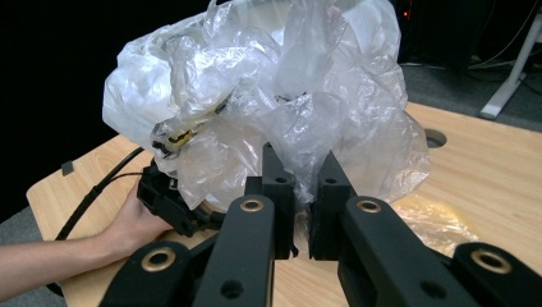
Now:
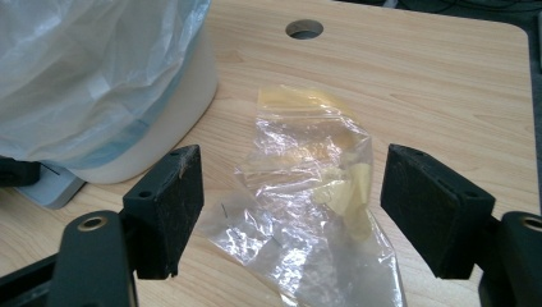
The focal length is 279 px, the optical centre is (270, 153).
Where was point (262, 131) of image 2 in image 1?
hidden
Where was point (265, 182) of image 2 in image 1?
hidden
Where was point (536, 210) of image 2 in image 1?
out of view
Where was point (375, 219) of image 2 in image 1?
out of view
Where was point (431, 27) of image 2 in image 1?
out of view
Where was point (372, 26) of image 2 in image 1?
[495, 143]
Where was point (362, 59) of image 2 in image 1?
[484, 175]
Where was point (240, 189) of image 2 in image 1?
hidden
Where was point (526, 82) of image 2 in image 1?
out of view
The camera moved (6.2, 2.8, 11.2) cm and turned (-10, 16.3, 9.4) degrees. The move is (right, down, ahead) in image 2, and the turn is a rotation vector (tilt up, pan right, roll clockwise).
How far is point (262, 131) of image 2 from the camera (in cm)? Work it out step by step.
Match in image 1: hidden, so can't triangulate
Estimated depth ≈ 25.2 cm
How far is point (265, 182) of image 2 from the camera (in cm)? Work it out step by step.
Match in image 1: hidden, so can't triangulate
Estimated depth ≈ 22.9 cm
